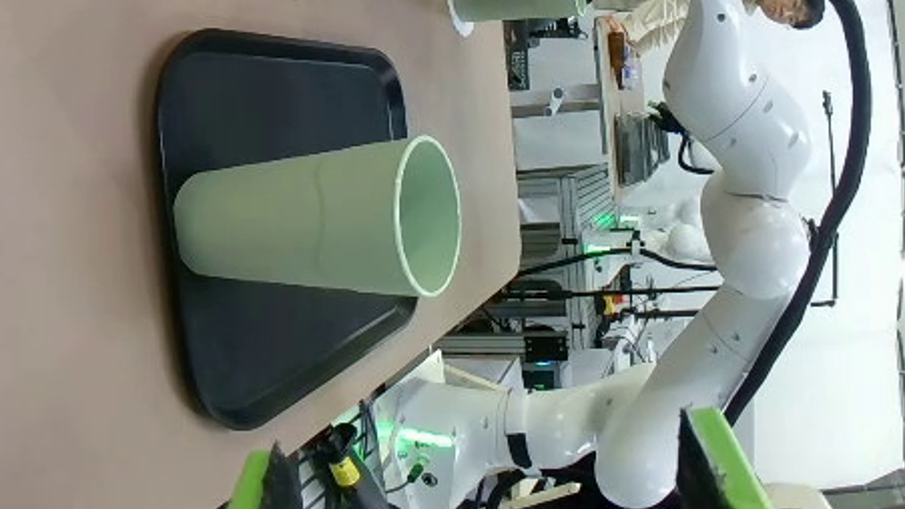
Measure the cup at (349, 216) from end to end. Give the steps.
Physical size ≈ 17.0 cm
Edges: (173, 216), (458, 216)
Size in the image = 458 - 173 = 285 px
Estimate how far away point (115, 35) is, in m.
0.367
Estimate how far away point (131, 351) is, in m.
0.370
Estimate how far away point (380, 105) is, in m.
0.720
